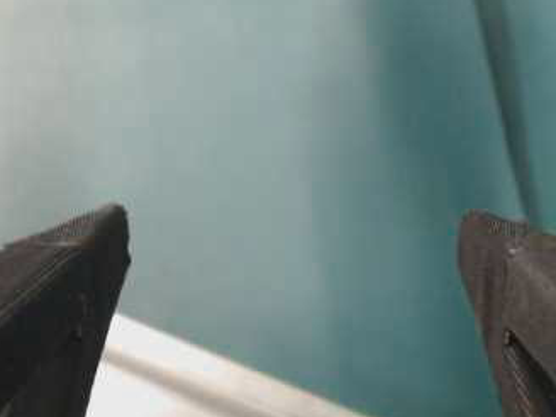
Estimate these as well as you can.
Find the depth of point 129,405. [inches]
approx. 14.7 inches

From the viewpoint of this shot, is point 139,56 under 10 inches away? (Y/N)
N

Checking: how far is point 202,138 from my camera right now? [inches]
approx. 16.9 inches

